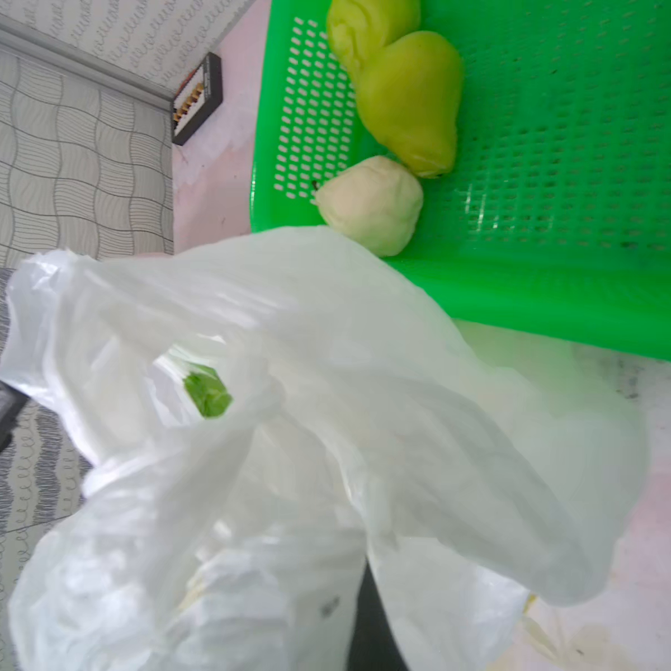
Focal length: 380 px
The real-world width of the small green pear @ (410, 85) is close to seven centimetres.
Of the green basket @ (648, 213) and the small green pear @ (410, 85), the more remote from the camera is the small green pear.
